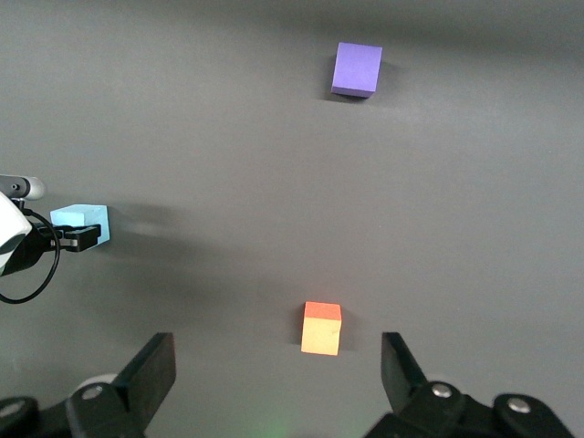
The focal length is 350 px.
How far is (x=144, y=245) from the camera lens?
2.067ft

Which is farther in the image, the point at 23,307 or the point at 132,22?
the point at 23,307

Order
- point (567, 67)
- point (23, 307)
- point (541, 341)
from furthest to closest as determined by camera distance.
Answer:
point (23, 307)
point (541, 341)
point (567, 67)

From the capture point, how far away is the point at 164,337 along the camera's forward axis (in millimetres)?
144

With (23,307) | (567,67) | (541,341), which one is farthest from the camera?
(23,307)

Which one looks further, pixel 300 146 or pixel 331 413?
pixel 331 413

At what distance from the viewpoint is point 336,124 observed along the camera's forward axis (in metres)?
0.57

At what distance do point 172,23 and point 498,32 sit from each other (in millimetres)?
504

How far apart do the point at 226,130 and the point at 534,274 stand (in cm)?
56.9

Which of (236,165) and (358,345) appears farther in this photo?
(358,345)

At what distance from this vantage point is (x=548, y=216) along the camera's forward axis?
22.50 inches

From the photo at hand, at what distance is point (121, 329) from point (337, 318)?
0.41 meters

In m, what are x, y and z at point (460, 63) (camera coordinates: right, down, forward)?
(0.256, -0.242, 0.539)

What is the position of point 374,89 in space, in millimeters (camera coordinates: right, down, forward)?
(114, -186, 500)

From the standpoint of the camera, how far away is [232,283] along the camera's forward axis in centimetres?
63.1

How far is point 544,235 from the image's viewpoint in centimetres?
57.7

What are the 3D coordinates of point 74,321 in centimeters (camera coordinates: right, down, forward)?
(-42.0, 19.3, 66.8)

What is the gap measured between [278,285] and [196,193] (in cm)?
21.4

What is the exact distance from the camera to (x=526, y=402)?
0.309ft

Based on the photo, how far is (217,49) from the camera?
56.0 centimetres

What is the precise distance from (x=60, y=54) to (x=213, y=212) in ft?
1.19

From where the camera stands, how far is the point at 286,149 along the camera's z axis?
58.2 centimetres

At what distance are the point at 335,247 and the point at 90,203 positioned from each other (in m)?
0.44
